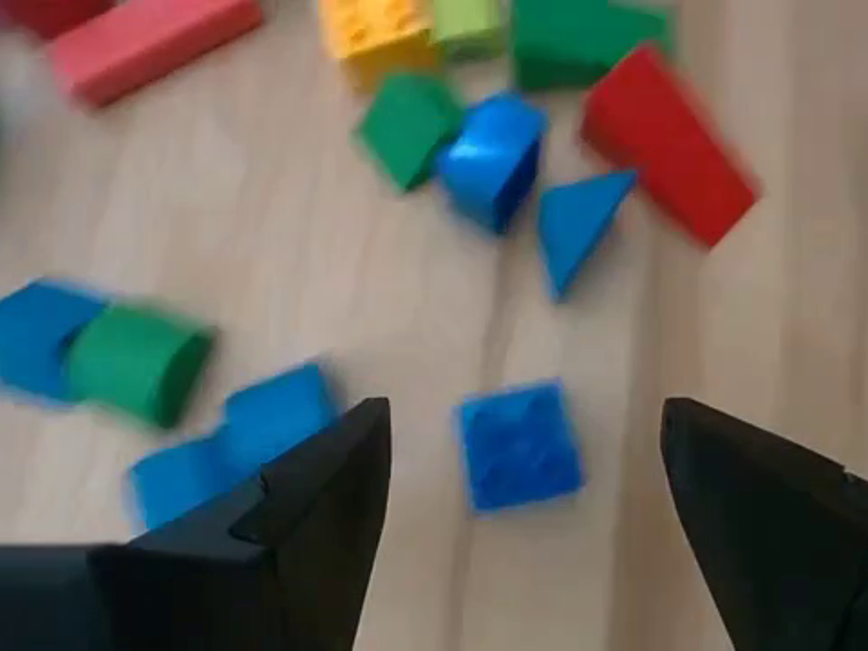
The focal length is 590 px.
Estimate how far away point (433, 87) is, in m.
0.202
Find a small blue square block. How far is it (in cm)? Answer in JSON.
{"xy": [519, 443], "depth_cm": 17.1}
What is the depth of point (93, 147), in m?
0.216
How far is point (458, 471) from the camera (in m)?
0.186
